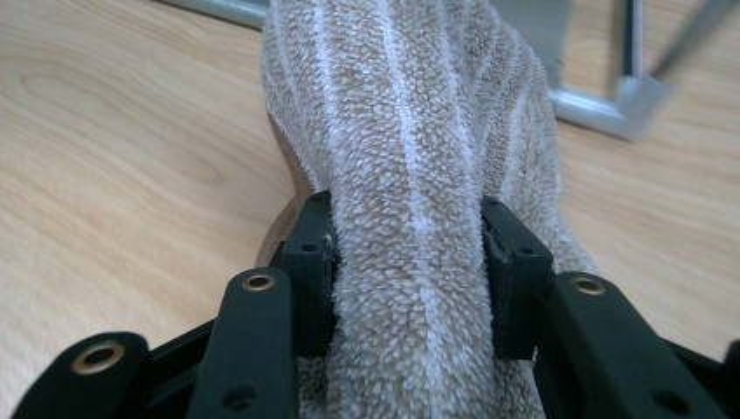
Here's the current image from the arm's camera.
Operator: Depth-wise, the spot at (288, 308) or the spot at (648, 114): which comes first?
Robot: the spot at (288, 308)
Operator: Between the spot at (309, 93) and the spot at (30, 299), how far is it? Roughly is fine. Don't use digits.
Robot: four inches
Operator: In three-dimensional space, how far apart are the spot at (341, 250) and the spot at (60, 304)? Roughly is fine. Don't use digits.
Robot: four inches
